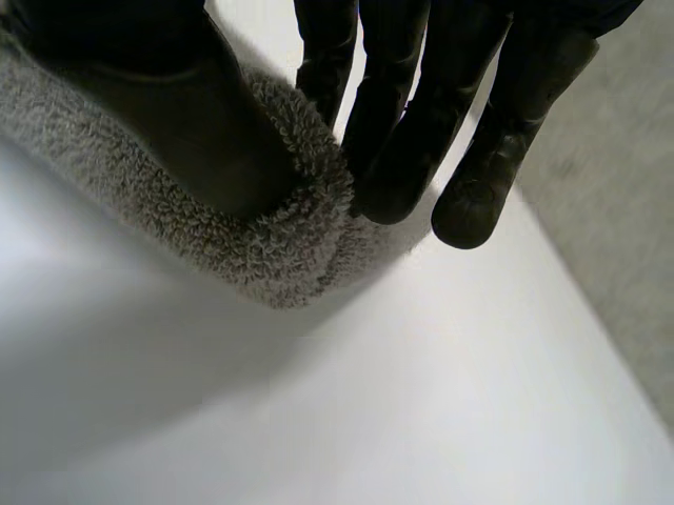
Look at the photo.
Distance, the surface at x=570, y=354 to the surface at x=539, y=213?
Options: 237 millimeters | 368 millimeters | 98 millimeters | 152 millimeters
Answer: 237 millimeters
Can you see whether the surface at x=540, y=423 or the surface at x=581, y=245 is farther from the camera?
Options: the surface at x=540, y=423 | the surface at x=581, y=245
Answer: the surface at x=581, y=245
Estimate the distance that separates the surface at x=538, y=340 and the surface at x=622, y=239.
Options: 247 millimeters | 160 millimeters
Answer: 247 millimeters
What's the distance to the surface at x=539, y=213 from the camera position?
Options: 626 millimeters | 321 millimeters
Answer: 626 millimeters
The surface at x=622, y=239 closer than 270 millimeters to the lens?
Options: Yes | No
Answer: No
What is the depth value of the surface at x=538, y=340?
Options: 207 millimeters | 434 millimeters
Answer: 434 millimeters
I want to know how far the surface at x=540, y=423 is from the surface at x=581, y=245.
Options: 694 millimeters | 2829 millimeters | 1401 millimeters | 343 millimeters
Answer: 343 millimeters
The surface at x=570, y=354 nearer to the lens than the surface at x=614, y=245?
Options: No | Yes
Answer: Yes
